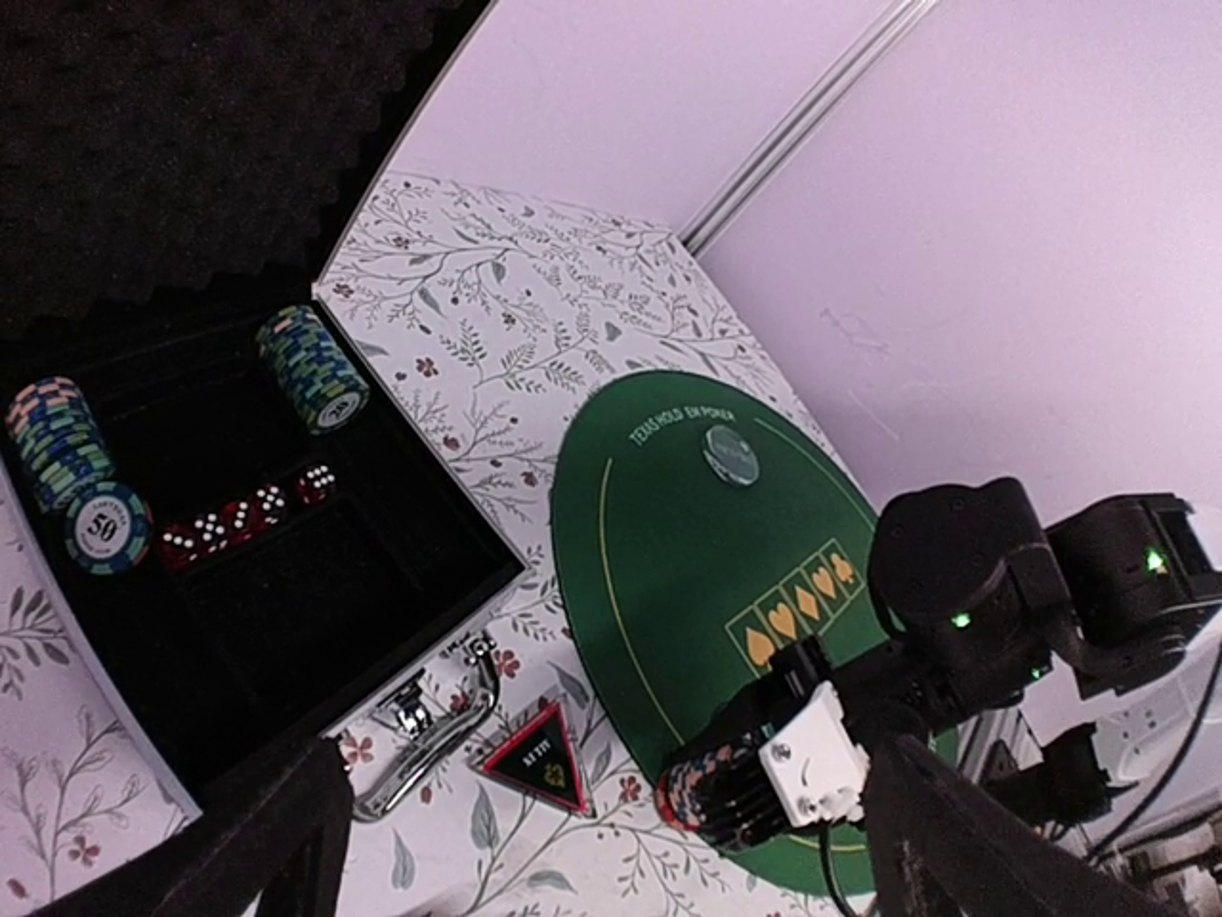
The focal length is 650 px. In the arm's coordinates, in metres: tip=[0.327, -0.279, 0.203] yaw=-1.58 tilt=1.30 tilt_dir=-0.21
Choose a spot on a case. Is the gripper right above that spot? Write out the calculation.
Case: pixel (325, 614)
Where the gripper would land: (319, 866)
Gap right in the image: about -0.023 m
Gap up in the image: about 0.109 m
Image right, in the arm's axes = (cos(yaw), sin(yaw)) = (cos(-1.58), sin(-1.58)) = (-0.009, -1.000)
Image up, in the arm's axes = (-sin(yaw), cos(yaw)) = (1.000, -0.009)
Move = gap right * image right + gap up * image up = -0.023 * (-0.009, -1.000) + 0.109 * (1.000, -0.009) = (0.109, 0.022) m
Target = tip + move = (0.327, -0.279) + (0.109, 0.022) = (0.436, -0.257) m
Distance to move = sqrt(0.109^2 + 0.022^2) = 0.111 m
Lined up (within 0.02 m)? 0.111 >= 0.02, so no
